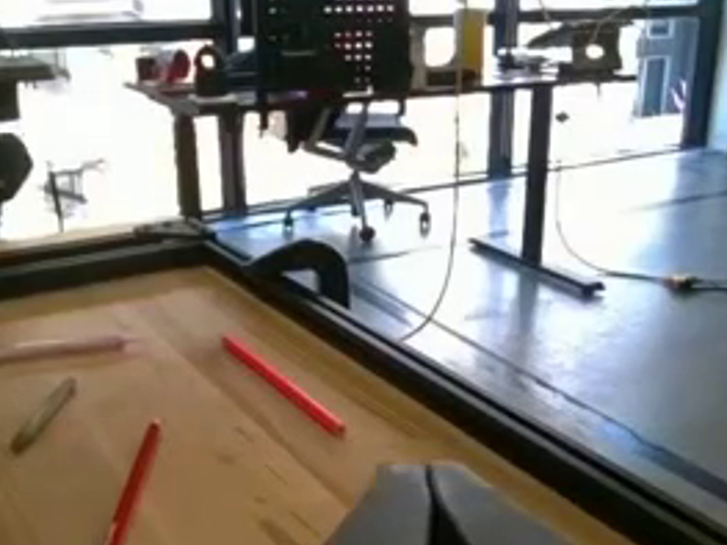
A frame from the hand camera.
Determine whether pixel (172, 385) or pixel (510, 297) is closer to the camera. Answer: pixel (172, 385)
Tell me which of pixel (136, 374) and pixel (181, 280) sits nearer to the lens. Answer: pixel (136, 374)
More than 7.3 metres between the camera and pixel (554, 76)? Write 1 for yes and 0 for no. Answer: 0
